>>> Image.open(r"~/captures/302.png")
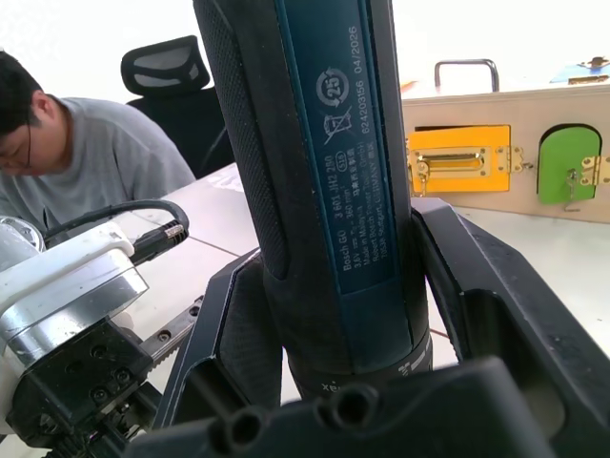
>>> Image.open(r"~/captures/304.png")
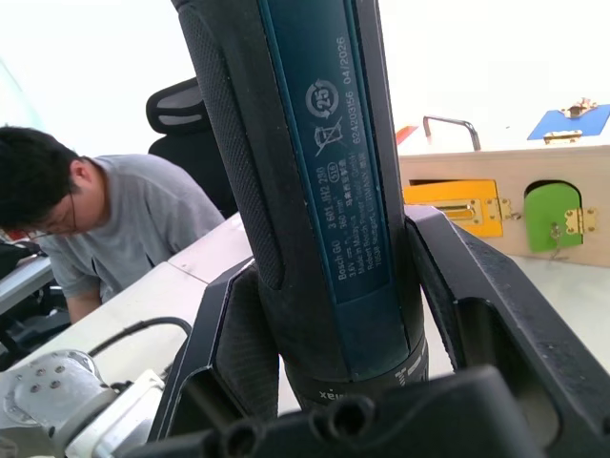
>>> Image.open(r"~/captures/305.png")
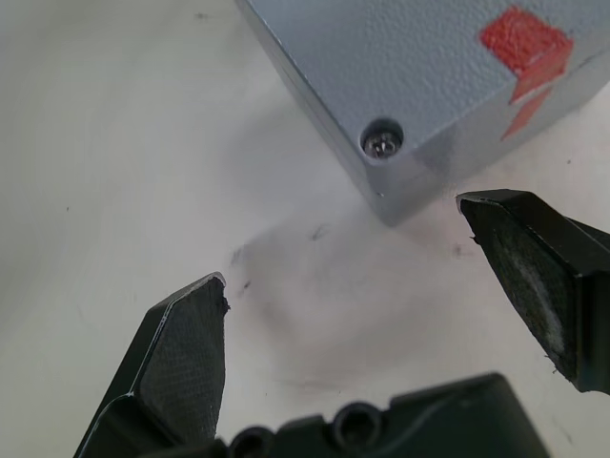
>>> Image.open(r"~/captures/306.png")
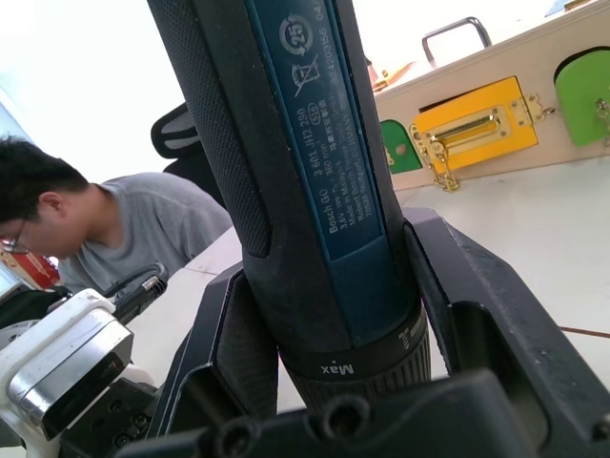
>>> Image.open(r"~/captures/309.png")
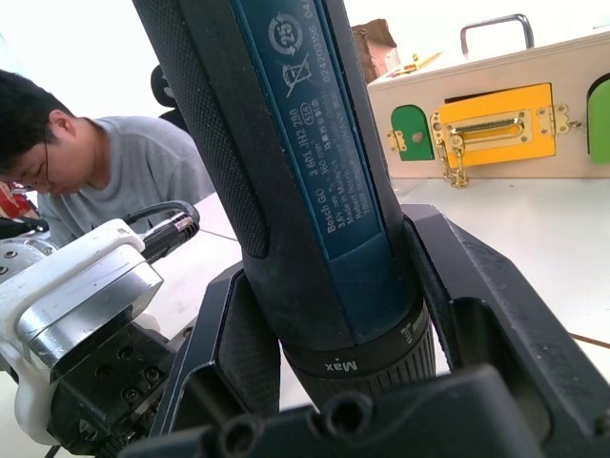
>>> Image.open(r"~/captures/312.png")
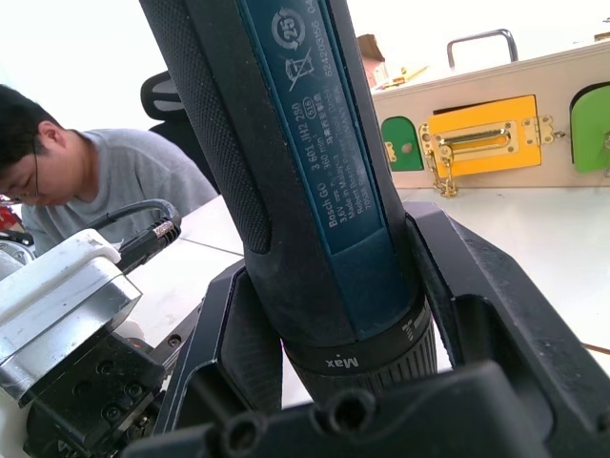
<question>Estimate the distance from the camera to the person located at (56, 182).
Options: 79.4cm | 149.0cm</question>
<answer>79.4cm</answer>
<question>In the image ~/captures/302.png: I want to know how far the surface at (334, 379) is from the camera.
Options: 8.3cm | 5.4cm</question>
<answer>8.3cm</answer>
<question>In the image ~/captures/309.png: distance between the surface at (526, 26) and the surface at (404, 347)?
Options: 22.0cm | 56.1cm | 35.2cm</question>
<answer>35.2cm</answer>
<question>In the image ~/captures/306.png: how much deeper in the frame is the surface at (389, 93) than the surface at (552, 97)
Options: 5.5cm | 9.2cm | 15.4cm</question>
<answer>9.2cm</answer>
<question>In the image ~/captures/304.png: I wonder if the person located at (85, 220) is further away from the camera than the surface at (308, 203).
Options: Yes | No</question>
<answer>Yes</answer>
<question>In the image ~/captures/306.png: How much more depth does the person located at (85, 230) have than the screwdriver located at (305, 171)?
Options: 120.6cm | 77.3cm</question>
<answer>77.3cm</answer>
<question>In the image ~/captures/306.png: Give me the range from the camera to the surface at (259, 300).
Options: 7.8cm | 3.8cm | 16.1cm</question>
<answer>7.8cm</answer>
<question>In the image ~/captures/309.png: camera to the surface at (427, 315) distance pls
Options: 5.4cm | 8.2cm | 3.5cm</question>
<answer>8.2cm</answer>
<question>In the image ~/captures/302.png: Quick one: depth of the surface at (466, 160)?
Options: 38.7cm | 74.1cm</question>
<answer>38.7cm</answer>
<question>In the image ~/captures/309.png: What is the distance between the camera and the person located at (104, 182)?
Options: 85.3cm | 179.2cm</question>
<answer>85.3cm</answer>
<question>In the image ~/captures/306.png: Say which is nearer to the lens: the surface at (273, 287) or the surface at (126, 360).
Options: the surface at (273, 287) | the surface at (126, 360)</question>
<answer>the surface at (273, 287)</answer>
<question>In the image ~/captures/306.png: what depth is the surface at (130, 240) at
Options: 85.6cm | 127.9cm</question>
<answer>85.6cm</answer>
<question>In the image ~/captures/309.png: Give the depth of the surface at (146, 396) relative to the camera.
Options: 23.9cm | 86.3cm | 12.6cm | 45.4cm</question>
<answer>12.6cm</answer>
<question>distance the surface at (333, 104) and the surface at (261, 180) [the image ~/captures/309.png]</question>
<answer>1.7cm</answer>
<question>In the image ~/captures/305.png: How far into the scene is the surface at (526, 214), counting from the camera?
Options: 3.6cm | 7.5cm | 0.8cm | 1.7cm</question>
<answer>7.5cm</answer>
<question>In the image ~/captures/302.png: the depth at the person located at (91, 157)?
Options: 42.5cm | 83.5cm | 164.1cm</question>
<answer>83.5cm</answer>
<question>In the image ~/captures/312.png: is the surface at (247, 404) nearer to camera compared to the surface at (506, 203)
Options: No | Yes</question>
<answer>Yes</answer>
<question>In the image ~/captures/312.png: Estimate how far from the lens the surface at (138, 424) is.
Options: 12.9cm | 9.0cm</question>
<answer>12.9cm</answer>
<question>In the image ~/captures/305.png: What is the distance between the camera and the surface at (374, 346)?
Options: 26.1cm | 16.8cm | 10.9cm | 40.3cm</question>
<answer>10.9cm</answer>
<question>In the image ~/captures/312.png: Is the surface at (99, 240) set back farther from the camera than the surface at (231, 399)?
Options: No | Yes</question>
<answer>Yes</answer>
